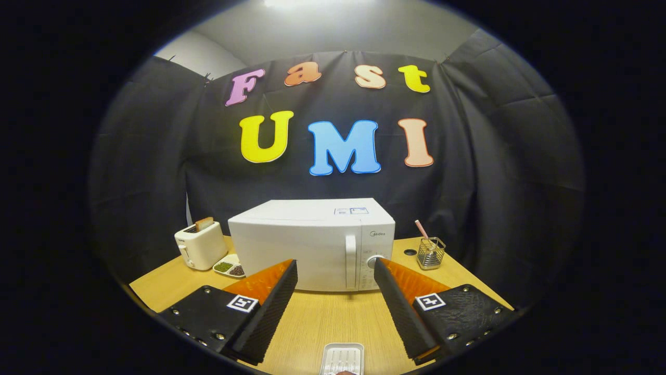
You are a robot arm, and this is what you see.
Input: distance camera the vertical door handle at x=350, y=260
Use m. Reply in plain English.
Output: Estimated at 0.341 m.
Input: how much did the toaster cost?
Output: i can't tell its price from a photo.
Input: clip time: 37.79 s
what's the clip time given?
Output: 37.79 s
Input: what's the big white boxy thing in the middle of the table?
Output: a microwave
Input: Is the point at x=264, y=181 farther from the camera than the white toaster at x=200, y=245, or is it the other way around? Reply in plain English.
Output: The point at x=264, y=181 is more distant.
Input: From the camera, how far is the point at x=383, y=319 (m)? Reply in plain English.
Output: 0.274 m.
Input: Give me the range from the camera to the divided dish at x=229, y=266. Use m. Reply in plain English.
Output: The depth is 0.472 m.
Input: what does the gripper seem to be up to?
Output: maybe reaching to use the microwave
